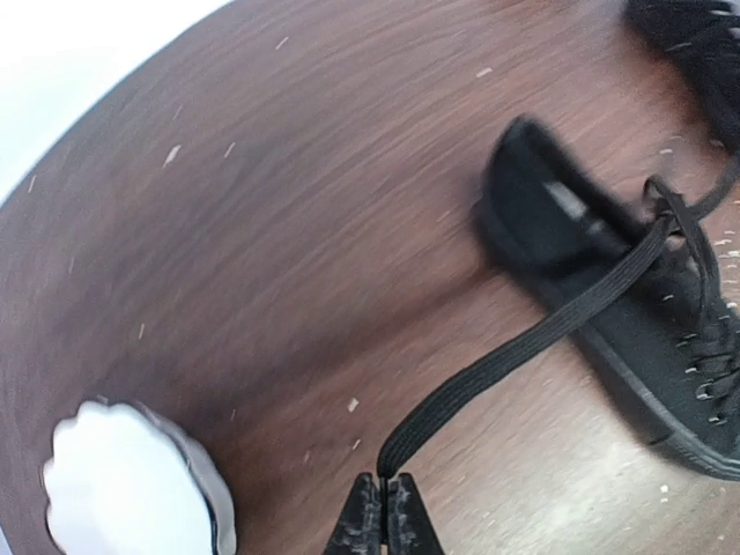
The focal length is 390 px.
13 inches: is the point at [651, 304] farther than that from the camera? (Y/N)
N
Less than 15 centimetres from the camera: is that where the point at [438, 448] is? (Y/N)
N
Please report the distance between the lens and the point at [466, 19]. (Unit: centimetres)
28.0 centimetres
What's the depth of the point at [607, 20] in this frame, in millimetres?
271 millimetres
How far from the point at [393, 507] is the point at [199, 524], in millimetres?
138 millimetres
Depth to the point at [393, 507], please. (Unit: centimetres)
7.6 centimetres
